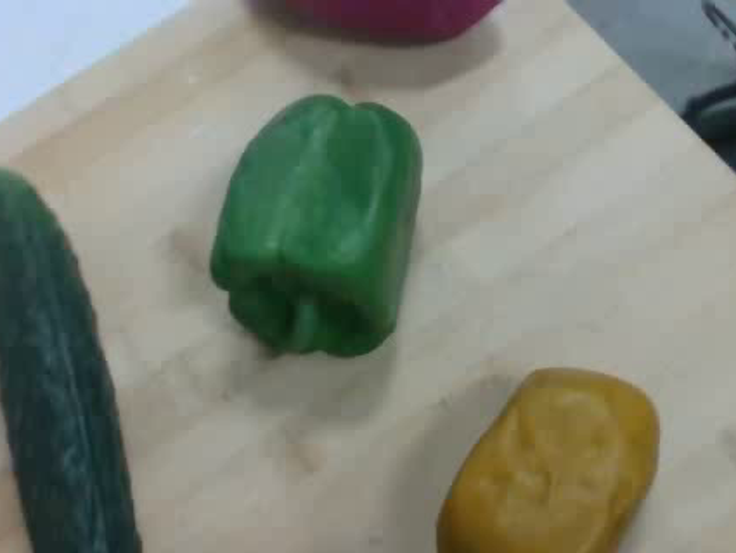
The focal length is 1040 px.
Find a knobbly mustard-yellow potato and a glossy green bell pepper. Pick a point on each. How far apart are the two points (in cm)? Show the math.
Knobbly mustard-yellow potato: at (551, 503), depth ≈ 32.7 cm
Glossy green bell pepper: at (322, 222), depth ≈ 35.0 cm
Gap across the image ≈ 11.7 cm
Depth gap = 35.0 - 32.7 = 2.3 cm
Distance = √(gap across the image² + depth gap²) = √(11.7² + 2.3²) = 11.9 cm
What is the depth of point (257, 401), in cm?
39.2
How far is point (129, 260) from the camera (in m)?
0.416
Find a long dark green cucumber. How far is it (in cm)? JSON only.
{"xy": [58, 451], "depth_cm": 36.3}
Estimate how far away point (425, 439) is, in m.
0.380
